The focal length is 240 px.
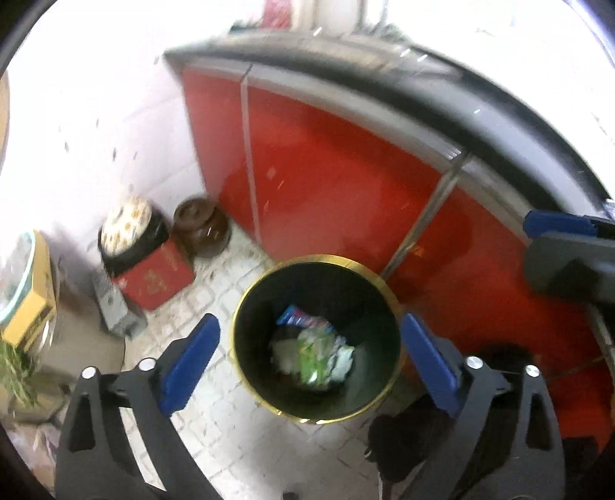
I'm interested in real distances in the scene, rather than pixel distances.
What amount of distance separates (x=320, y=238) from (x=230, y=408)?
1.987ft

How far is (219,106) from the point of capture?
0.46 meters

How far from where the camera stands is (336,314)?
0.49 m

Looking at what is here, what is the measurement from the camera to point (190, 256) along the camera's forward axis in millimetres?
852

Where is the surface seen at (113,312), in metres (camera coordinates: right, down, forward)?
(-0.670, 0.214, 0.581)

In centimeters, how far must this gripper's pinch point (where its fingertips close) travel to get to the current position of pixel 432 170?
21.3

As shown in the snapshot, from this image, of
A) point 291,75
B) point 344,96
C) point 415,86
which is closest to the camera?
point 415,86

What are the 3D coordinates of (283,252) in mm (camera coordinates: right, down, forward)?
(-75, 8, 685)

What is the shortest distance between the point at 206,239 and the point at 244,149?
0.41 metres

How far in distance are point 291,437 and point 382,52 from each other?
924 mm

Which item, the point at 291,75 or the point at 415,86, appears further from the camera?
the point at 291,75

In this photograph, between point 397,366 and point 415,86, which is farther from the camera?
point 397,366

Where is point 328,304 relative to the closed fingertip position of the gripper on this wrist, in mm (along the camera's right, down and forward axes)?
(41, 77, 340)

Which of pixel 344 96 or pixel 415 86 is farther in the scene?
pixel 344 96

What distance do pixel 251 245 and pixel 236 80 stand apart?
68.2cm

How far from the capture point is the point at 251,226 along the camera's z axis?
758 millimetres

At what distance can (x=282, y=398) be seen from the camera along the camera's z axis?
0.31 meters

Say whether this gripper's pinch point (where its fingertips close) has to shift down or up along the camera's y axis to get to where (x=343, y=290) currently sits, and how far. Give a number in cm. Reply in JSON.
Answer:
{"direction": "down", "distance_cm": 3.8}

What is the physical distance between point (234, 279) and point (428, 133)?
0.81m

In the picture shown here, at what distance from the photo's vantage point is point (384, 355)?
1.132ft

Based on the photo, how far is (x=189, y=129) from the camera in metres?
0.68

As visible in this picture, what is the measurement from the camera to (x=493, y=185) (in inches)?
6.89

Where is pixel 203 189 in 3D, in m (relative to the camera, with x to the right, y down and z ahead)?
(-0.456, -0.260, 0.923)

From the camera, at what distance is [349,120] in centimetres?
27.0

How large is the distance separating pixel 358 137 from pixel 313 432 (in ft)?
2.57

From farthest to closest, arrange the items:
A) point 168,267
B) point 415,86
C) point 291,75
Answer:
point 168,267, point 291,75, point 415,86

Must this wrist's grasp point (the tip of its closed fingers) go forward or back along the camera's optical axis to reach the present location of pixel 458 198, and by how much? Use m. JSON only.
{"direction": "forward", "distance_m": 0.095}
